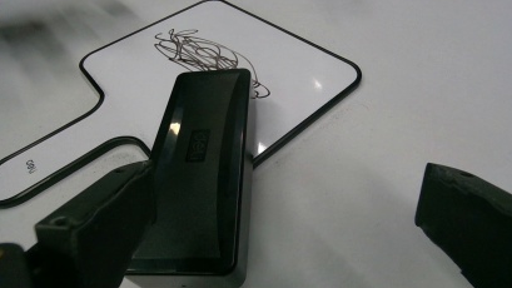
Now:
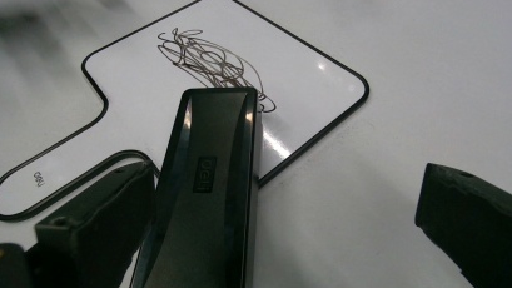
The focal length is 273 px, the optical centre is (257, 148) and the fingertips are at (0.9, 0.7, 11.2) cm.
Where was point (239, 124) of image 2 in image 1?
[233, 101]
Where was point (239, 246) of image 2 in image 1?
[232, 210]
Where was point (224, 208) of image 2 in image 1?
[217, 175]
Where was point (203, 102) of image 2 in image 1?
[196, 83]
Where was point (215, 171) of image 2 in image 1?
[208, 142]
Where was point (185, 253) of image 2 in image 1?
[177, 218]
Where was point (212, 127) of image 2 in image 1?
[205, 104]
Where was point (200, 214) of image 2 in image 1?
[193, 182]
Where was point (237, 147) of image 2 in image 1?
[230, 122]
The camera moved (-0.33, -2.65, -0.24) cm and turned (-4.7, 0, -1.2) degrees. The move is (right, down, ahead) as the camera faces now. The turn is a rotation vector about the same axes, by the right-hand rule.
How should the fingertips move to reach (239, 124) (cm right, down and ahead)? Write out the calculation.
Match in image 1: (233, 101)
Lens distortion: small
With the camera's turn undone = (233, 101) rotated by (4.7, 0, 1.2) degrees = (234, 77)
Parallax in y = 77 - 124 = -47 px
Pixels from centre = 77 - 148 = -71 px
Depth = (focal length * move down - pixels from centre * move ahead) / parallax = (273 * (-2.65) - (-71) * (-0.24)) / (-47) = (-723.45 - 17.04) / (-47) = -740.49 / (-47) = 15.8 cm
Right of the camera = (x - centre x) * depth / focal length = (239 - 257) * 15.8 / 273 = -1.0 cm
Down from the camera = (y - centre y) * depth / focal length = (124 - 148) * 15.8 / 273 = -1.4 cm
Offset = (right, down, depth) - fingertips = (-1.0, -1.4, 15.8) - (0.9, 0.7, 11.2) = (-1.9, -2.1, 4.6) cm
Between the fingers? no
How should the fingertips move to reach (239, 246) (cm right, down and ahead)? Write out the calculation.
Match in image 1: (232, 210)
Lens distortion: small
With the camera's turn undone = (232, 210) rotated by (4.7, 0, 1.2) degrees = (231, 186)
Parallax in y = 186 - 246 = -60 px
Pixels from centre = 186 - 148 = 38 px
Depth = (focal length * move down - pixels from centre * move ahead) / parallax = (273 * (-2.65) - 38 * (-0.24)) / (-60) = (-723.45 - (-9.12)) / (-60) = -714.33 / (-60) = 11.9 cm
Right of the camera = (x - centre x) * depth / focal length = (239 - 257) * 11.9 / 273 = -0.8 cm
Down from the camera = (y - centre y) * depth / focal length = (246 - 148) * 11.9 / 273 = 4.3 cm
Offset = (right, down, depth) - fingertips = (-0.8, 4.3, 11.9) - (0.9, 0.7, 11.2) = (-1.7, 3.6, 0.7) cm
Between the fingers? no
